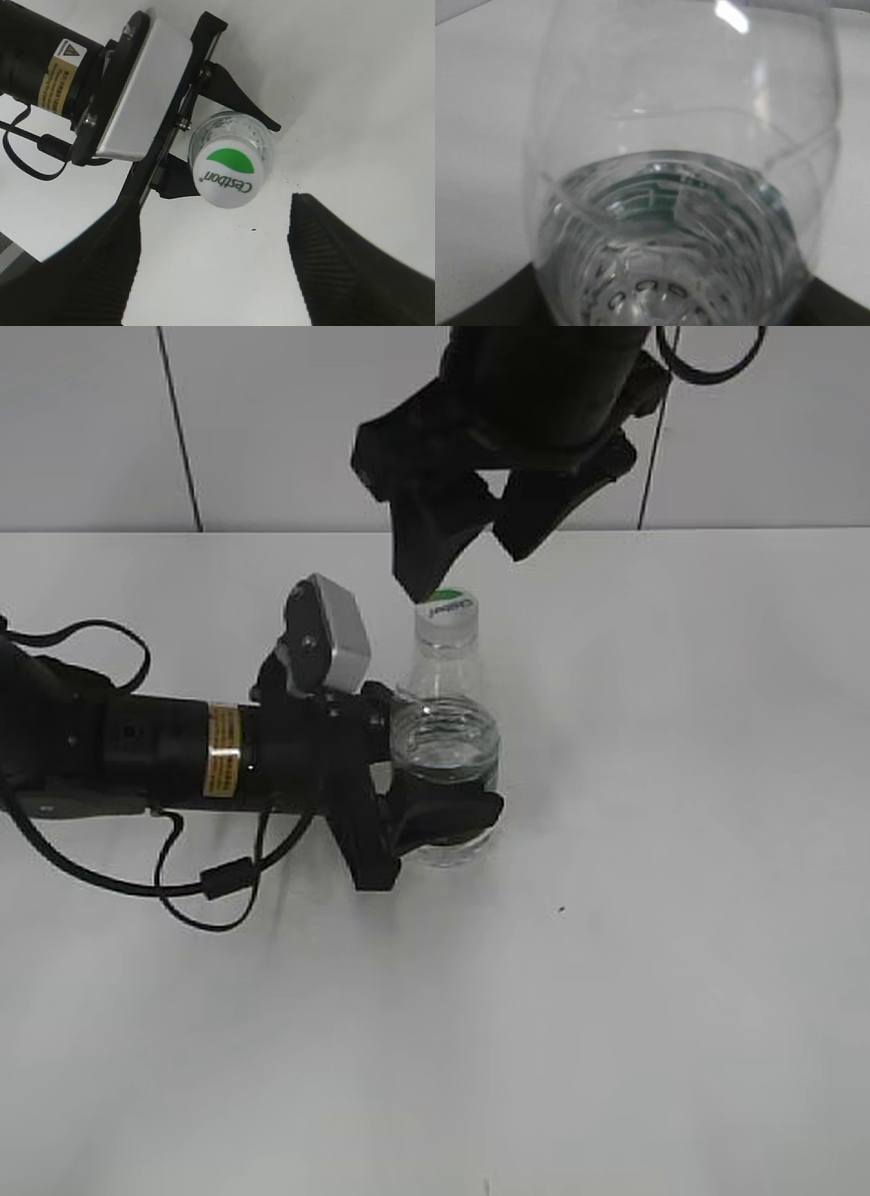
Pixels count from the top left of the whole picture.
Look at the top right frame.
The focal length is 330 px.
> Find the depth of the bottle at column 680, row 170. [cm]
about 21.0 centimeters
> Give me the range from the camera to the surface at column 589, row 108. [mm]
about 291 millimeters
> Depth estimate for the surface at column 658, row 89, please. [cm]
about 31.9 centimeters
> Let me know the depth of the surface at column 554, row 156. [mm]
about 239 millimeters
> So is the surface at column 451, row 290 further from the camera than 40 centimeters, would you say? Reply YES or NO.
NO
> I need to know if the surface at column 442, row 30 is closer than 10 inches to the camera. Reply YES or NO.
NO
